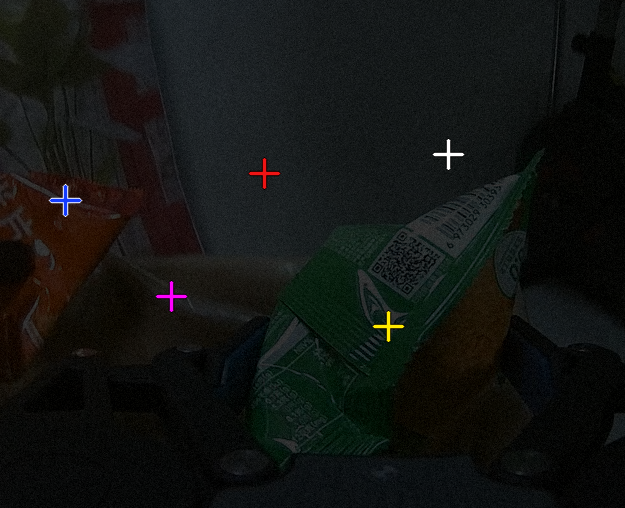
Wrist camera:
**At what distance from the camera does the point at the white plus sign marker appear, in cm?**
128.0 centimetres

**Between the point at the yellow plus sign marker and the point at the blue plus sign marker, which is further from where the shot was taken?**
the point at the blue plus sign marker

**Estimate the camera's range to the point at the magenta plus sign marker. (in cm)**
32.6 centimetres

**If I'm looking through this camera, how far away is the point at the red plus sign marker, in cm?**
114.2 centimetres

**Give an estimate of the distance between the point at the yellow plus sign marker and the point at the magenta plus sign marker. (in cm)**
25.7 centimetres

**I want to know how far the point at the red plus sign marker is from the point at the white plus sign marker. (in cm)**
52.2 centimetres

